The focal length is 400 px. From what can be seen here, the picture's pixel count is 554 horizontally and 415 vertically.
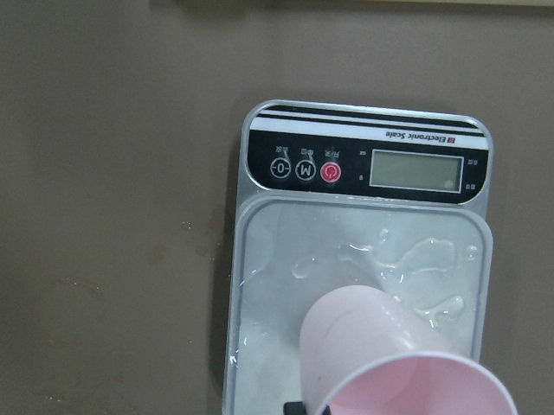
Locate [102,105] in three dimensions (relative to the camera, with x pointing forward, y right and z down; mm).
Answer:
(246, -107, -64)

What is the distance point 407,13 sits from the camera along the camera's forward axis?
24.9cm

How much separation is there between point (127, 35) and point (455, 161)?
8.26 inches

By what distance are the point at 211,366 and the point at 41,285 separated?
11.9 centimetres

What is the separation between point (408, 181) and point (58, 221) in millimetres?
215

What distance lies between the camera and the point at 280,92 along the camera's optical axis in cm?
25.0

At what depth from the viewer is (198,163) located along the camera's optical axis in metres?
0.251

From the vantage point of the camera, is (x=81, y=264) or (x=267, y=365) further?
(x=81, y=264)

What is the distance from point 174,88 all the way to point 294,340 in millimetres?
165

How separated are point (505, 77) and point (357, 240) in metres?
0.147

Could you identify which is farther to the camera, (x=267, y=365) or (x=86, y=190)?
(x=86, y=190)

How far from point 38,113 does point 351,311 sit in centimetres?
21.6

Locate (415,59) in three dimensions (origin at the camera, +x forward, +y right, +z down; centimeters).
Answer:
(25.1, 8.6, -9.4)

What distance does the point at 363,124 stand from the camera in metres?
0.232

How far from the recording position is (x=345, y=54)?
0.817ft

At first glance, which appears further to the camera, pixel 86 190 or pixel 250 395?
pixel 86 190

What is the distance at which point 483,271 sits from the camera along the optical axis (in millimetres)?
226

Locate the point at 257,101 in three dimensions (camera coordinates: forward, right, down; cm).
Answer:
(24.9, -1.2, -6.7)

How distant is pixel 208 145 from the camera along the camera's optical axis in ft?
0.820

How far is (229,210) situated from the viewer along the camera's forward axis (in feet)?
0.834

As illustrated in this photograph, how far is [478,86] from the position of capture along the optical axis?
0.254 m
